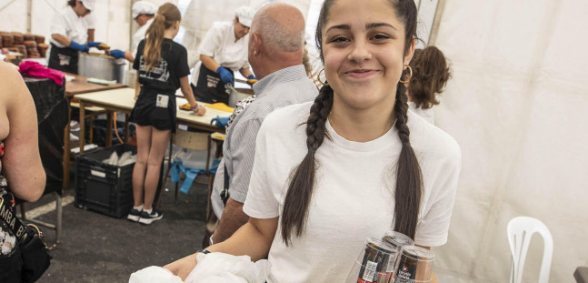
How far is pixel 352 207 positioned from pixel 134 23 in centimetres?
1000

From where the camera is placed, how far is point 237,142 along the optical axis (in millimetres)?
2059

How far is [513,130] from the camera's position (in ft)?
10.4

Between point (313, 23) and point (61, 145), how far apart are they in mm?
5734

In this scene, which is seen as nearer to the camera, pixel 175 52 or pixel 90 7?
pixel 175 52

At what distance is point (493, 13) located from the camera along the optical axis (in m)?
3.06

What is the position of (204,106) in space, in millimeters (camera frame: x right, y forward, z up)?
(-971, 4860, 377)

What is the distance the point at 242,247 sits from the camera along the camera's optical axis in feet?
4.44

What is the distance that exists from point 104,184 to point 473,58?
11.3 ft

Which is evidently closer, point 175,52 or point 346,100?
point 346,100

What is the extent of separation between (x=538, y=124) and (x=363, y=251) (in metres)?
2.66

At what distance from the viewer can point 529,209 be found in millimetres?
3271

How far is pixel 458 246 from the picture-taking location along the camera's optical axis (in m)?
3.46

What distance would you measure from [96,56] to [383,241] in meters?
6.62

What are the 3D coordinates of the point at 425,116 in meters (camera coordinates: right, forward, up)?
(0.90, 3.11, 0.17)

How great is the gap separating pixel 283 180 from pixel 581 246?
2.98 metres

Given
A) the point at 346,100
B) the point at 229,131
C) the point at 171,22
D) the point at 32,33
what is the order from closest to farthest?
1. the point at 346,100
2. the point at 229,131
3. the point at 171,22
4. the point at 32,33

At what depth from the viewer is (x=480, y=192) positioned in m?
3.33

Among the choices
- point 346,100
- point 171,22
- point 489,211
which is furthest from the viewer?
point 171,22

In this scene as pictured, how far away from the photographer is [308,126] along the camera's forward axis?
4.12ft

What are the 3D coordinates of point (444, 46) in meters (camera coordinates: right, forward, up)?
(1.05, 3.19, 0.66)

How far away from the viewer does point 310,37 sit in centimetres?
742

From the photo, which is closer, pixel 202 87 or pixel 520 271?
pixel 520 271
